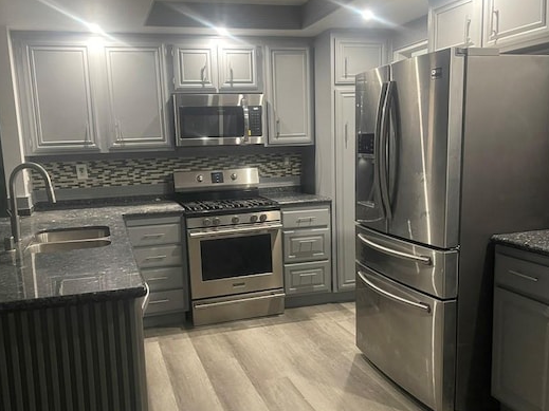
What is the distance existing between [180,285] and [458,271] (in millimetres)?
2077

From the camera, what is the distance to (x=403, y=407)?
250cm

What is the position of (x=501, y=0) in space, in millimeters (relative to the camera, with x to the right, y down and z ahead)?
(1149, -1039, 2506)

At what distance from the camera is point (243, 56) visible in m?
3.86

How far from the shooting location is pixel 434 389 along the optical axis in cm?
236

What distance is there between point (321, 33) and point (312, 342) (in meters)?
2.42

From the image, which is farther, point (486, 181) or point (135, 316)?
point (486, 181)

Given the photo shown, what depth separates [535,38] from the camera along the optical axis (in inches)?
92.2

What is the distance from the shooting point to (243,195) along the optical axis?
4.17 m

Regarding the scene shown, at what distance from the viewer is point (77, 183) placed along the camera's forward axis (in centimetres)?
385

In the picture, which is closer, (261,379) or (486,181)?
(486,181)

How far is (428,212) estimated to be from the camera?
7.55 feet

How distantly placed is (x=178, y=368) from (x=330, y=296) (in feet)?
5.38

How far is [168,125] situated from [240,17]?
0.99 meters

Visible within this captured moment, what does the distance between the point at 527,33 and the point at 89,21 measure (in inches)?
103

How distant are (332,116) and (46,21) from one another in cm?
217

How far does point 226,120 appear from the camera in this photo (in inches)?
150

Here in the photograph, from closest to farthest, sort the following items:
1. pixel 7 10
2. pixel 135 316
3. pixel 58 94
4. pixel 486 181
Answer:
pixel 135 316, pixel 486 181, pixel 7 10, pixel 58 94

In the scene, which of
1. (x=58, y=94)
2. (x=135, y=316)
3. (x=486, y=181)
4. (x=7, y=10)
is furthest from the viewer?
(x=58, y=94)

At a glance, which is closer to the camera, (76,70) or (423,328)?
(423,328)

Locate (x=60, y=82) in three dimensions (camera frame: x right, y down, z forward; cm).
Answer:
(-157, -90, 346)

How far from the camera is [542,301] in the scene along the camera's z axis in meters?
2.05

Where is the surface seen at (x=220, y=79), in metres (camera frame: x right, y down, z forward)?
(-0.43, -1.01, 3.83)
